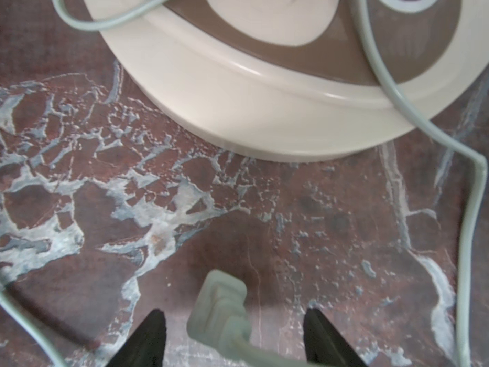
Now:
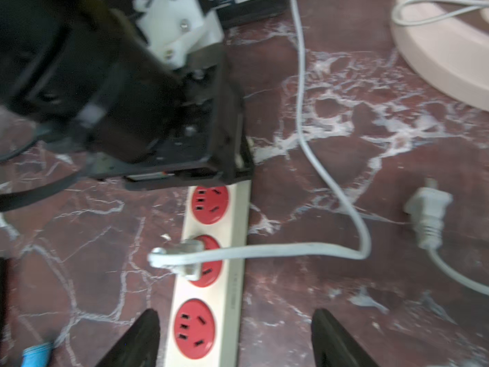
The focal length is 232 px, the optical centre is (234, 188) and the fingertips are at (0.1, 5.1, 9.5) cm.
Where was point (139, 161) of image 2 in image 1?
out of view
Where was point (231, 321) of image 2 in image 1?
out of view
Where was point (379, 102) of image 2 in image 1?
[113, 175]
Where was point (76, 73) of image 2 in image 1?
out of view
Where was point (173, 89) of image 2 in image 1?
out of view
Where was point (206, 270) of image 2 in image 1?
out of view
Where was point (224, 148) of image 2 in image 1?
out of view
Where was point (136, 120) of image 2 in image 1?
out of view
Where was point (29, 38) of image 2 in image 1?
out of view
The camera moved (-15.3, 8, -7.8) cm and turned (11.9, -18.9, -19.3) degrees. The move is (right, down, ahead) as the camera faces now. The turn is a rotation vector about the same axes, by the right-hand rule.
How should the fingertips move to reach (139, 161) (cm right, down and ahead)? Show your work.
In image 1: out of view, so can't triangulate
Depth by eye ≈ 12.7 cm
Right of the camera = (x - centre x) · depth / focal length = (139 - 234) · 12.7 / 232 = -5.2 cm
Down from the camera = (y - centre y) · depth / focal length = (161 - 188) · 12.7 / 232 = -1.5 cm
From the fingertips = (right, down, depth) - fingertips = (-5.2, -1.5, 12.7) - (0.1, 5.1, 9.5) = (-5.3, -6.6, 3.2) cm
Between the fingers? no
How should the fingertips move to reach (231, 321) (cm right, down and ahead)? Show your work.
In image 1: out of view, so can't triangulate
Depth by eye ≈ 18.0 cm
Right of the camera ≈ -0.2 cm
Down from the camera ≈ 9.6 cm
From the fingertips = (right, down, depth) - fingertips = (-0.2, 9.6, 18.0) - (0.1, 5.1, 9.5) = (-0.3, 4.5, 8.5) cm
Between the fingers? no
